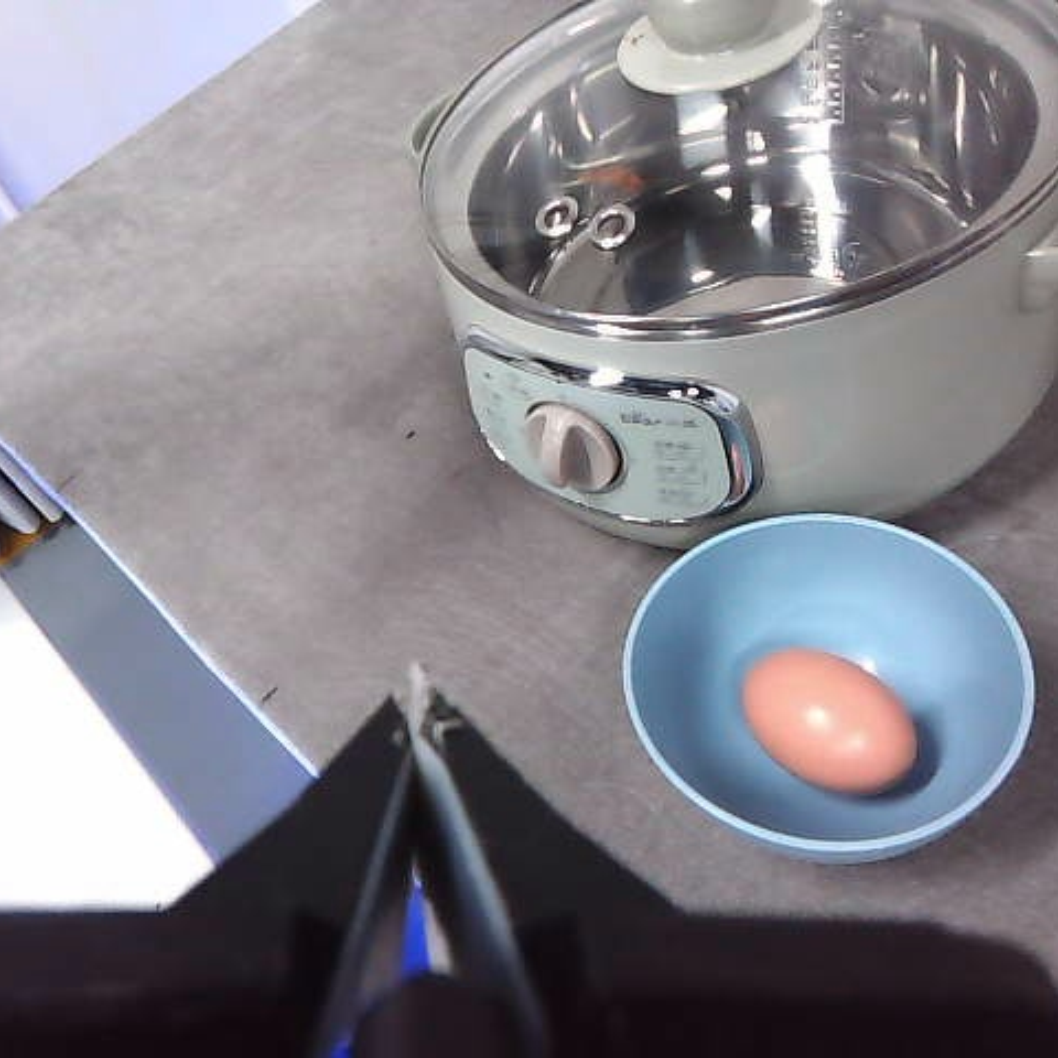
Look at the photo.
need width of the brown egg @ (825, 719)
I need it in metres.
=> 0.042 metres.
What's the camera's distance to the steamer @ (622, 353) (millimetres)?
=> 327 millimetres.
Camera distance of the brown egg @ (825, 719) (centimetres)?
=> 32.9 centimetres.
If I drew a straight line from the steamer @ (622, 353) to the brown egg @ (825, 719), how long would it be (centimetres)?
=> 13.8 centimetres.
